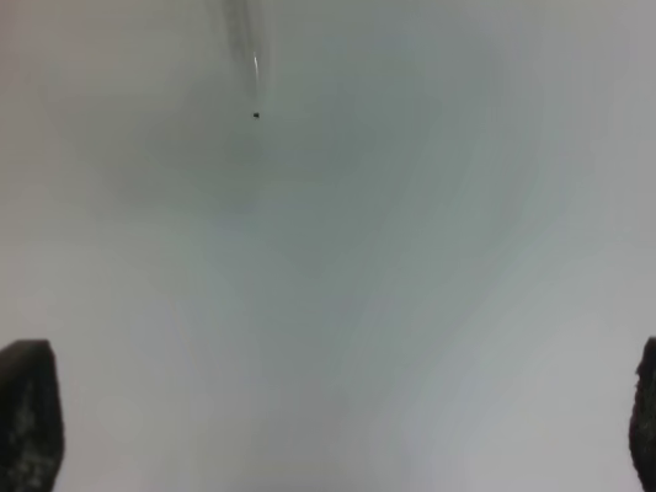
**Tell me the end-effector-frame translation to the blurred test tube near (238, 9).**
4.2 centimetres left, 2.5 centimetres up and 26.0 centimetres forward, gripper frame.

